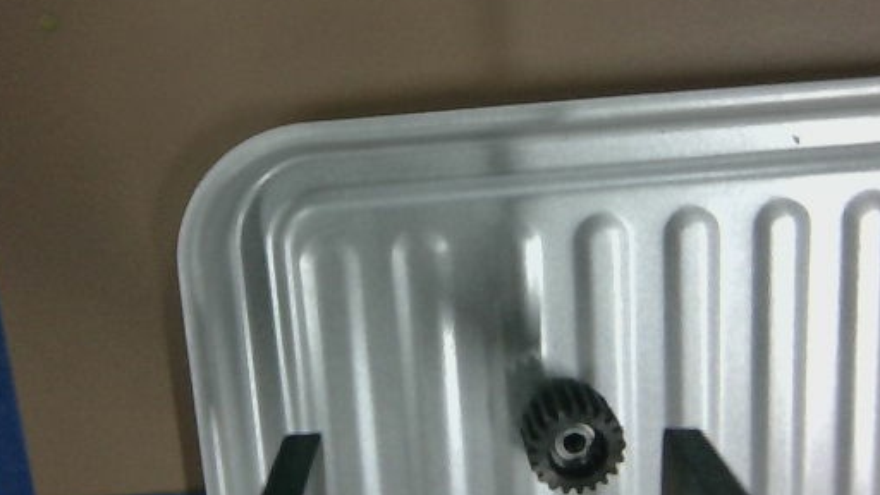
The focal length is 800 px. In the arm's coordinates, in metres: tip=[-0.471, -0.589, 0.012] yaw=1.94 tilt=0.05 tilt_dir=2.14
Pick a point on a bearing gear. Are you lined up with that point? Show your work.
Bearing gear: pixel (569, 440)
Spot straight below the gripper: (478, 422)
Gap right in the picture ~ 0.019 m
Gap up in the picture ~ -0.002 m
Picture right, in the arm's axes = (cos(yaw), sin(yaw)) = (cos(1.94), sin(1.94)) = (-0.361, 0.933)
Picture up, in the arm's axes = (-sin(yaw), cos(yaw)) = (-0.933, -0.361)
Move = gap right * picture right + gap up * picture up = 0.019 * (-0.361, 0.933) + (-0.002) * (-0.933, -0.361) = (-0.005, 0.018) m
New position = tip + move = (-0.471, -0.589) + (-0.005, 0.018) = (-0.476, -0.571) m
Distance to move = sqrt((-0.005)**2 + 0.018**2) = 0.019 m
Lined up (within 0.02 m)? 0.019 < 0.02, so yes
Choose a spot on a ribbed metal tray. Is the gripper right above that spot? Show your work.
Ribbed metal tray: pixel (396, 267)
Spot straight below the gripper: (478, 422)
Gap right in the picture ~ -0.018 m
Gap up in the picture ~ 0.037 m
Picture right, in the arm's axes = (cos(yaw), sin(yaw)) = (cos(1.94), sin(1.94)) = (-0.361, 0.933)
Picture up, in the arm's axes = (-sin(yaw), cos(yaw)) = (-0.933, -0.361)
Move = gap right * picture right + gap up * picture up = -0.018 * (-0.361, 0.933) + 0.037 * (-0.933, -0.361) = (-0.028, -0.030) m
New position = tip + move = (-0.471, -0.589) + (-0.028, -0.030) = (-0.499, -0.619) m
Distance to move = sqrt((-0.028)**2 + (-0.030)**2) = 0.041 m
Lined up (within 0.02 m)? 0.041 >= 0.02, so no
